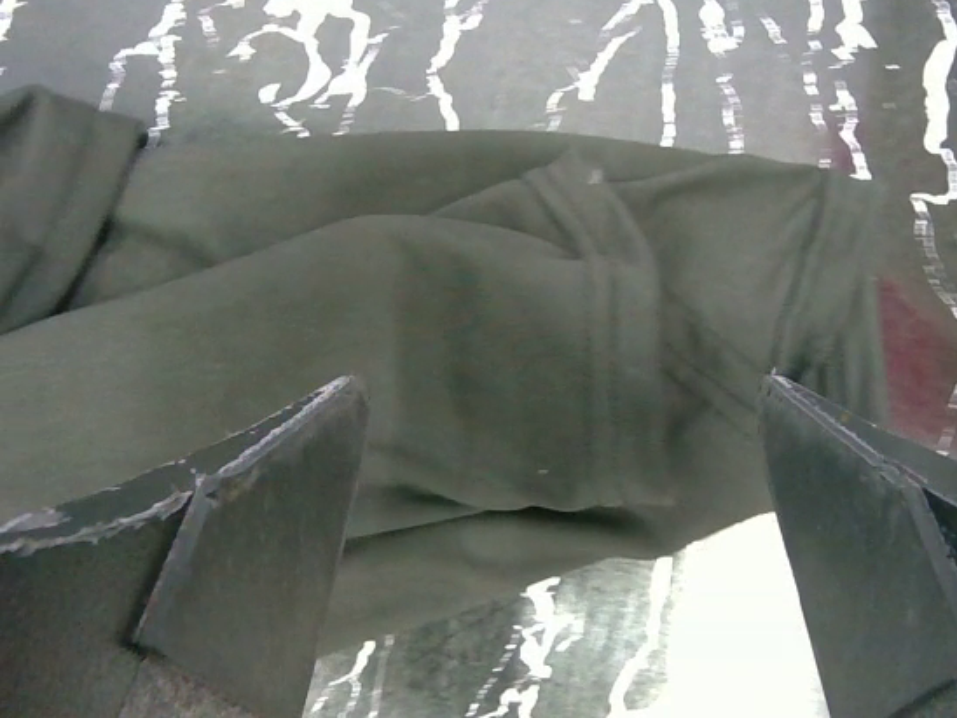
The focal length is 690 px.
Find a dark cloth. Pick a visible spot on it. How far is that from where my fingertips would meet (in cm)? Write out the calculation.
Where the fingertips would meet: pixel (557, 395), depth ≈ 14.9 cm
Dark cloth: pixel (561, 315), depth ≈ 20.0 cm
Forward = object depth - fingertip depth = 20.0 - 14.9 = 5.1 cm
Right of the fingertips ≈ 0.0 cm
Down from the fingertips ≈ -1.7 cm
Total distance = √(forward² + right² + down²) = √(5.1² + 0.0² + (-1.7)²) = 5.4 cm
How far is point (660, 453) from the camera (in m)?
0.203
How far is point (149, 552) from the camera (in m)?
0.073
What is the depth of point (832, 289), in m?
0.236
